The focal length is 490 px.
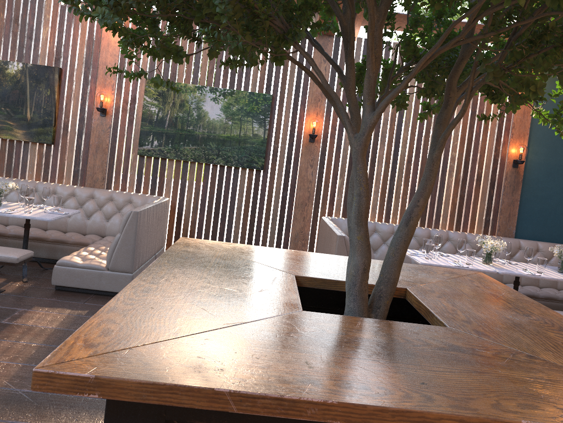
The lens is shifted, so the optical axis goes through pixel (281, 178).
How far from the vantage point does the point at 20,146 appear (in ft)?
20.8

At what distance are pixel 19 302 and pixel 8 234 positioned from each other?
1650mm

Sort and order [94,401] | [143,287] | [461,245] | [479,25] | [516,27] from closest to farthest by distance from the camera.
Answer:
[516,27] < [143,287] < [94,401] < [461,245] < [479,25]

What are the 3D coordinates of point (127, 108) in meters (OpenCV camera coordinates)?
(-2.01, -0.92, 6.35)

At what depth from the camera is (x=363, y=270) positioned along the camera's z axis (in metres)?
1.86

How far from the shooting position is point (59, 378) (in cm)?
104

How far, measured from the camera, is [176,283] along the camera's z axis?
71.9 inches

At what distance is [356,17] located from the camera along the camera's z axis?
6.23 m

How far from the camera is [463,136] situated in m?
6.48

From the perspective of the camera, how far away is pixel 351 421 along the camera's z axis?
41.9 inches

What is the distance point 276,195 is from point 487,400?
17.5 ft

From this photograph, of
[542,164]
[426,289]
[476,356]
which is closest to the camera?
[476,356]

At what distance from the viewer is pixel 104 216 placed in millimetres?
6122

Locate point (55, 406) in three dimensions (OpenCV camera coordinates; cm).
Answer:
(-125, 126, 270)

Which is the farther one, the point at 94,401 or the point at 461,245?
the point at 461,245

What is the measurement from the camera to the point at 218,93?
631 centimetres

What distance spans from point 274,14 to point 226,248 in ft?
4.20

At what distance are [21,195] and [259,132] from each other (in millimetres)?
2844

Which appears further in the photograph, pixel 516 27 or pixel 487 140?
pixel 487 140

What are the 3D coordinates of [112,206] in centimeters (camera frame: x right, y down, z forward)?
(-213, 35, 614)

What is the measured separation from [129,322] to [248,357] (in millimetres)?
376

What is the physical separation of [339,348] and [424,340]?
0.33 m
